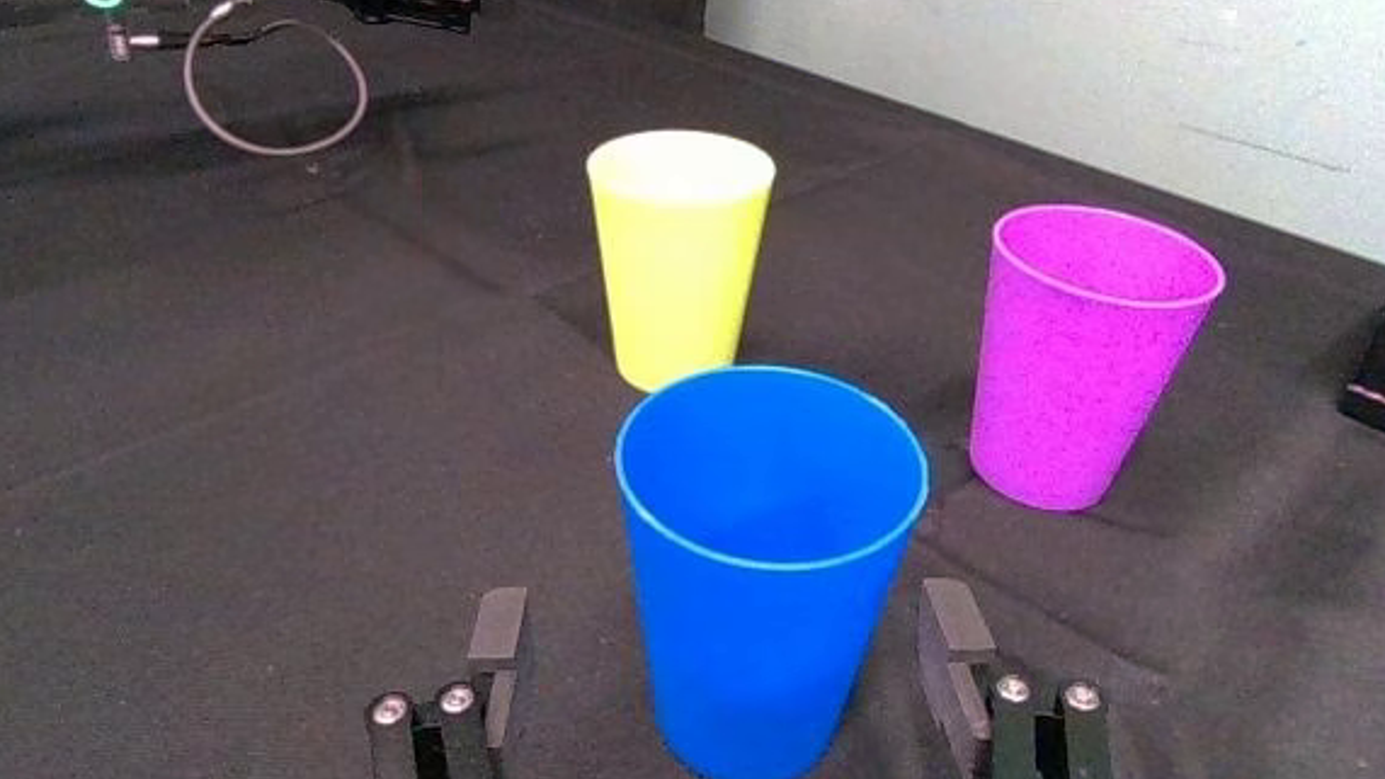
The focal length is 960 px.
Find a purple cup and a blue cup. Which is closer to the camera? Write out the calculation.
Purple cup: pixel (1087, 370), depth: about 26.4 cm
Blue cup: pixel (777, 488), depth: about 23.6 cm
Comparison: 23.6 < 26.4
Closer: blue cup
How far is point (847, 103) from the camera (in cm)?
63.2
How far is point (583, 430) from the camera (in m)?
0.330
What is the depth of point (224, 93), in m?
0.622
